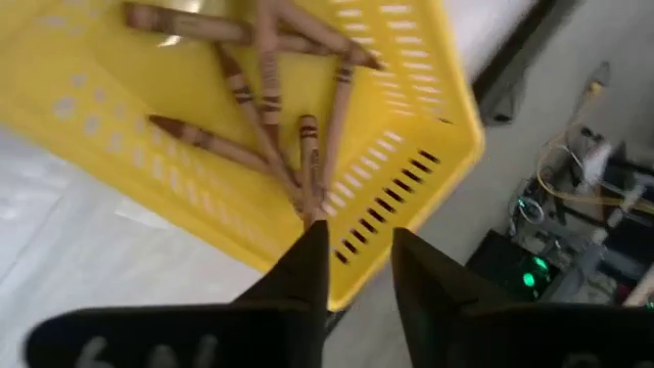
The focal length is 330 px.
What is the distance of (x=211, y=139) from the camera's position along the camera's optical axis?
0.481 ft

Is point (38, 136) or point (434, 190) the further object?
point (434, 190)

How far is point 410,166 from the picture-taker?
17.8 centimetres

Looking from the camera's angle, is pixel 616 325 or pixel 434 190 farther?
pixel 434 190

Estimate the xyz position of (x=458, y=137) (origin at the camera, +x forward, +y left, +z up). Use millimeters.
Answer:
(174, -68, 26)

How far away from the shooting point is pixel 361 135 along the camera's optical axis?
0.198m

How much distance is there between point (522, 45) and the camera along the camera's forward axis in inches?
10.04

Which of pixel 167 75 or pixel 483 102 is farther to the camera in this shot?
pixel 483 102

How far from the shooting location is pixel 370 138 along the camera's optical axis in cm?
19.8

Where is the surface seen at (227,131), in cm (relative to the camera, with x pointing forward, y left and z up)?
(15.6, 5.0, 2.6)

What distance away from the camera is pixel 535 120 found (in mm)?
1826

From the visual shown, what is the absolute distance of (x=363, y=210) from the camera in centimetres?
17.7

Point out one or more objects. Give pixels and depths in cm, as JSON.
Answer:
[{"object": "yellow basket", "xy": [123, 122], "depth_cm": 11.6}]

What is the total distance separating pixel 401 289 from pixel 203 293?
145mm

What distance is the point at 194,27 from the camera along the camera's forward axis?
12.7 centimetres

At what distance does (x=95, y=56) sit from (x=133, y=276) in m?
0.104

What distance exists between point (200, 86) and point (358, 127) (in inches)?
3.58

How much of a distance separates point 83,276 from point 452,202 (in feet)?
5.533
